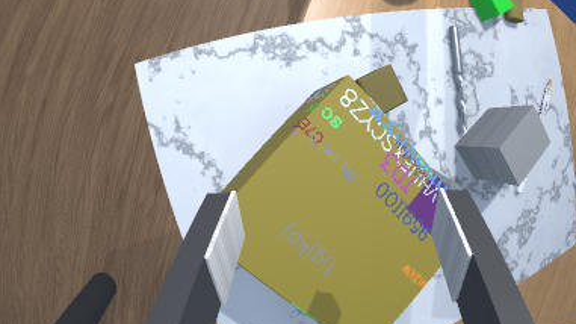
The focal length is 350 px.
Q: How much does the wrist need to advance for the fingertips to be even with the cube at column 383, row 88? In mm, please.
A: 144mm forward.
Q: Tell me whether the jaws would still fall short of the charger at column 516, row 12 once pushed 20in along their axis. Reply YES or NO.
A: NO.
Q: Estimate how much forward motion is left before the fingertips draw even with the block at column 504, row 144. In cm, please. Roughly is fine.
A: The block at column 504, row 144: 13cm.
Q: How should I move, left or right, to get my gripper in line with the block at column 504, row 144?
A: Going by the photo, right.
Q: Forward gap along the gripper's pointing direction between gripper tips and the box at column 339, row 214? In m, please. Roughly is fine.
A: Estimated 0.06m.
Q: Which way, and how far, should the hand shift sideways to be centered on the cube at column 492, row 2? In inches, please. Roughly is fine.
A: For the cube at column 492, row 2: 6in to the right.
